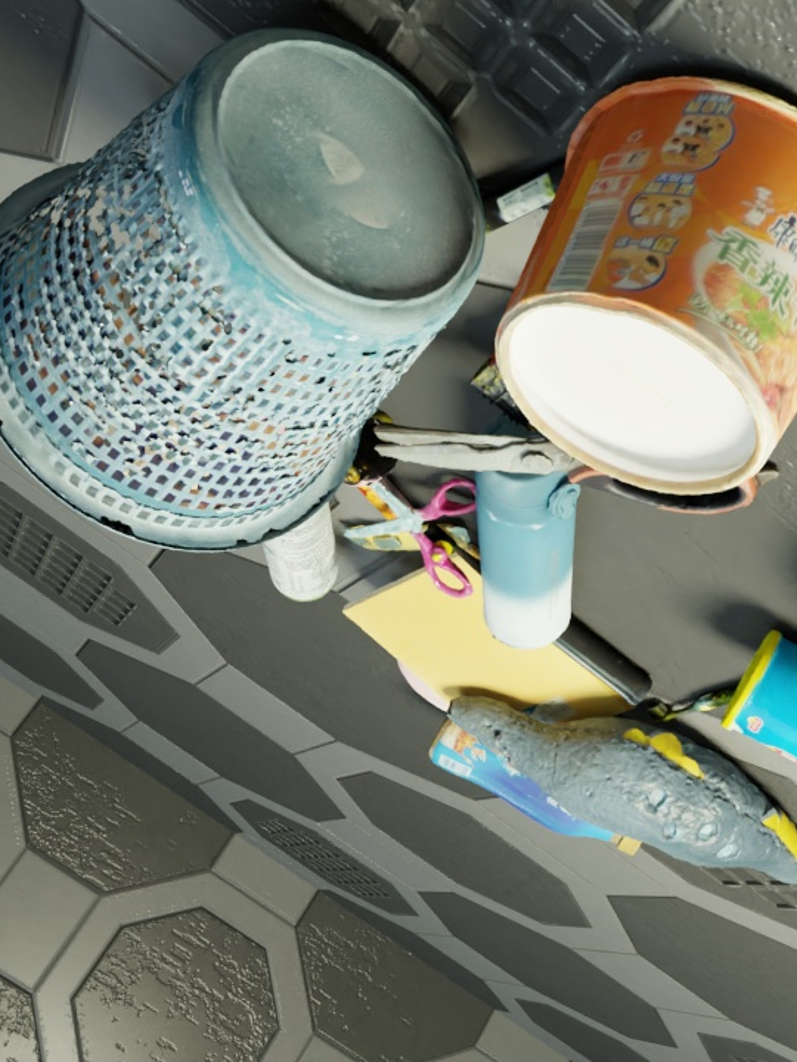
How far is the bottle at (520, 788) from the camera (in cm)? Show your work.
Edge pixels: (439, 729), (632, 854)
Real span across the view ≈ 21.9 cm
Span in the image = √((632 - 439)² + (854 - 729)²) = 230 px
Focal length ≈ 1350 px
Distance from the camera = focal length · real span / span in the image = 1350 · 21.9 / 230 = 128.5 cm
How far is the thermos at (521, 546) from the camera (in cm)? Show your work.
Edge pixels: (527, 474), (527, 650)
Real span across the view ≈ 11.4 cm
Span in the image = 650 - 474 = 176 px
Distance from the camera = focal length · real span / span in the image = 1350 · 11.4 / 176 = 87.4 cm
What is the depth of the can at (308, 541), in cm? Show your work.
Edge pixels: (332, 485), (294, 601)
Real span across the view ≈ 9.9 cm
Span in the image = √((332 - 294)² + (601 - 485)²) = 122 px
Distance from the camera = focal length · real span / span in the image = 1350 · 9.9 / 122 = 109.5 cm
